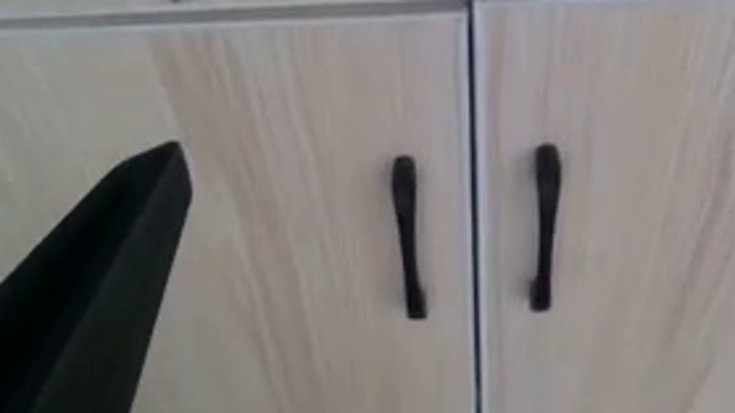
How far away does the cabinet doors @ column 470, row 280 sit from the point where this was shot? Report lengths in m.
0.521 meters.
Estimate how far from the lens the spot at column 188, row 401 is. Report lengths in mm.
618 millimeters.
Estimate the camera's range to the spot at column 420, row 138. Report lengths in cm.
43.5 centimeters.
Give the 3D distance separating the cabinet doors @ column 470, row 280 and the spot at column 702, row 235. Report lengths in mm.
144 millimeters.
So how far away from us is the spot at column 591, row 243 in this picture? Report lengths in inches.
19.8 inches.
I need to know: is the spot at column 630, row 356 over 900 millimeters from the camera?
No.
